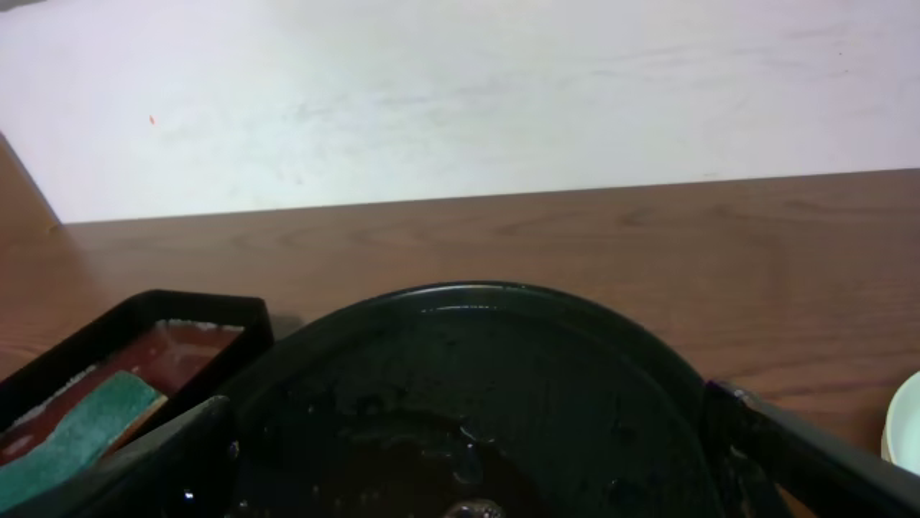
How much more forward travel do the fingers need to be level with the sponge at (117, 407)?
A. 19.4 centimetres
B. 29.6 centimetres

A.

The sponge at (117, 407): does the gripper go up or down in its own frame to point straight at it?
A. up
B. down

B.

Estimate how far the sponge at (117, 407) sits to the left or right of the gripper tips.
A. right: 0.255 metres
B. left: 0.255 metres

B.

